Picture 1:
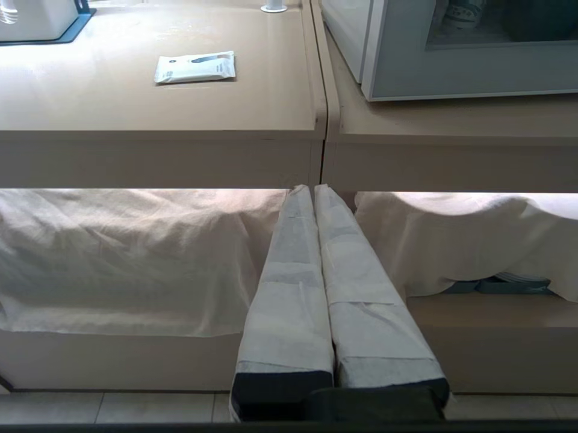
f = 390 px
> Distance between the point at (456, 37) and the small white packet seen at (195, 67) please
Around 39.9 centimetres, point to point.
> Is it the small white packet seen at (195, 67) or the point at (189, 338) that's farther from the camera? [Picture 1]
The more distant is the point at (189, 338).
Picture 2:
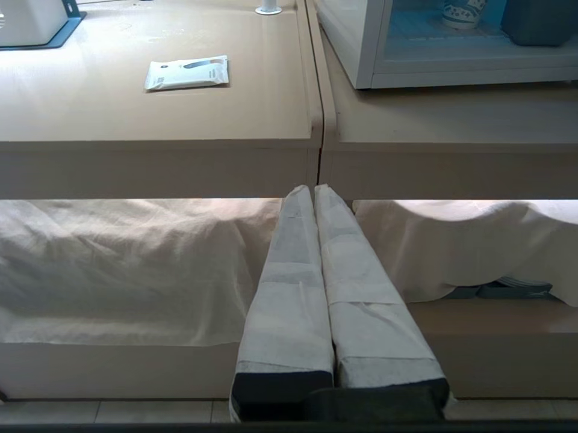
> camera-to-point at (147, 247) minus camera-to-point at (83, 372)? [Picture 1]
Around -20.7 centimetres, I think.
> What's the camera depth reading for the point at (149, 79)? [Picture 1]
59.7 centimetres or so.
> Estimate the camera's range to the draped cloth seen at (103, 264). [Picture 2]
The draped cloth seen at (103, 264) sits about 79.5 centimetres away.
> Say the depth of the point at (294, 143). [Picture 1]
It's about 51.2 centimetres away.
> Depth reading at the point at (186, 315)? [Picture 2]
I'd say 82.7 centimetres.
